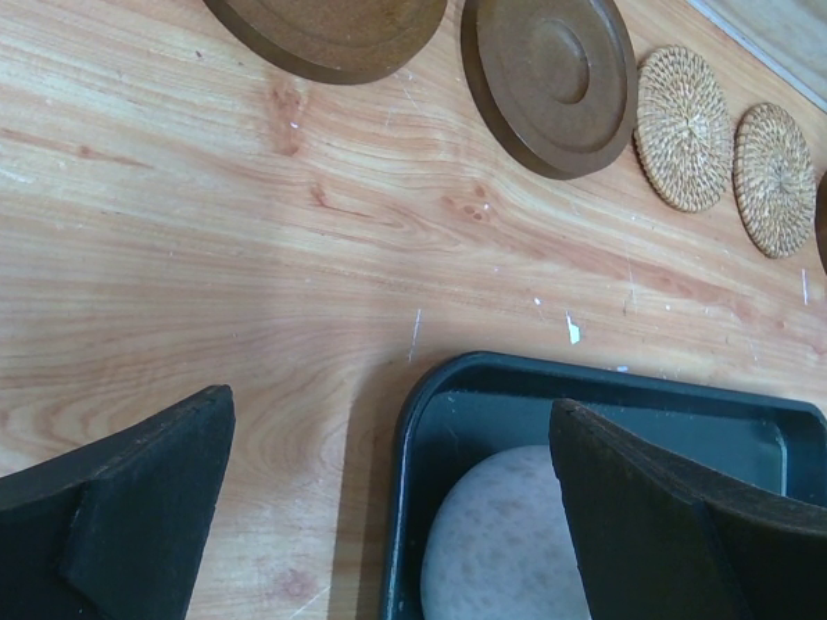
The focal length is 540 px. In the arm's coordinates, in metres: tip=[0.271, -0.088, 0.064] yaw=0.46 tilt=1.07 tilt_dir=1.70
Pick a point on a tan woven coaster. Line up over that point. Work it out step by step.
Tan woven coaster: pixel (683, 131)
Spot straight below the gripper: (312, 401)
Offset right in the picture ≈ 0.218 m
Offset up in the picture ≈ 0.158 m
Picture right, in the arm's axes = (cos(yaw), sin(yaw)) = (cos(0.46), sin(0.46)) = (0.896, 0.444)
Picture up, in the arm's axes = (-sin(yaw), cos(yaw)) = (-0.444, 0.896)
Move = offset right · picture right + offset up · picture up = 0.218 · (0.896, 0.444) + 0.158 · (-0.444, 0.896) = (0.125, 0.238) m
Goal = tip + move = (0.271, -0.088) + (0.125, 0.238) = (0.396, 0.150) m
Length of the move = √(0.125² + 0.238²) = 0.269 m
Lined up already (within 0.02 m)? 0.269 ≥ 0.02, so no
